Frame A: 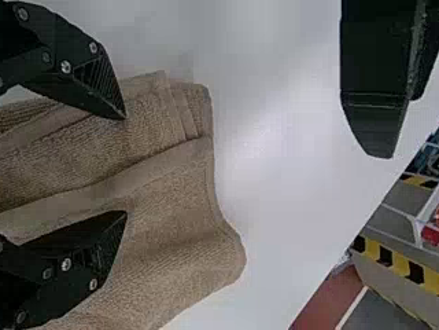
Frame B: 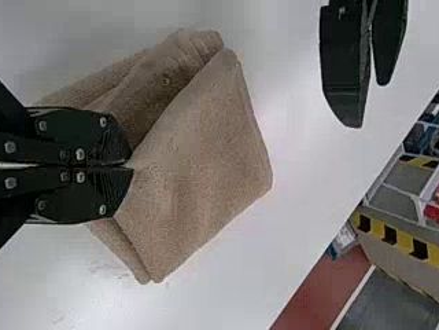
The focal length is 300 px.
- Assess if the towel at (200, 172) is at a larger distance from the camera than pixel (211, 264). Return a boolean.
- false
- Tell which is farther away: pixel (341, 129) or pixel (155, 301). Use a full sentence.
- Depth comparison of pixel (341, 129) and pixel (155, 301): the farther is pixel (341, 129).
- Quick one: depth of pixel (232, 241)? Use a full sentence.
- The z-distance from the camera to pixel (232, 241) is 0.408 meters.
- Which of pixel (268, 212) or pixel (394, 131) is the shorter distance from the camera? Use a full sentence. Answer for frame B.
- Between pixel (268, 212) and pixel (394, 131), the one more in the foreground is pixel (268, 212).
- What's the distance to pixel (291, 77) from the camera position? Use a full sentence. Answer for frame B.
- The distance between the camera and pixel (291, 77) comes out to 0.390 meters.
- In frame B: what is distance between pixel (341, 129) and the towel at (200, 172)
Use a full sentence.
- The distance of pixel (341, 129) from the towel at (200, 172) is about 0.283 meters.
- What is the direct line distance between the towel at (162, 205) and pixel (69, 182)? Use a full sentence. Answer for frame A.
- A straight line from the towel at (162, 205) to pixel (69, 182) would be 0.073 meters long.
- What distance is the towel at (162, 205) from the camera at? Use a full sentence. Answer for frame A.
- The camera depth at the towel at (162, 205) is 0.248 meters.
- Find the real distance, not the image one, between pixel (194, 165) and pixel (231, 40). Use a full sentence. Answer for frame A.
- Measured point to point, pixel (194, 165) and pixel (231, 40) are 0.119 meters apart.
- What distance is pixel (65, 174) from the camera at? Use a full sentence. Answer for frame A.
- The distance between the camera and pixel (65, 174) comes out to 0.204 meters.
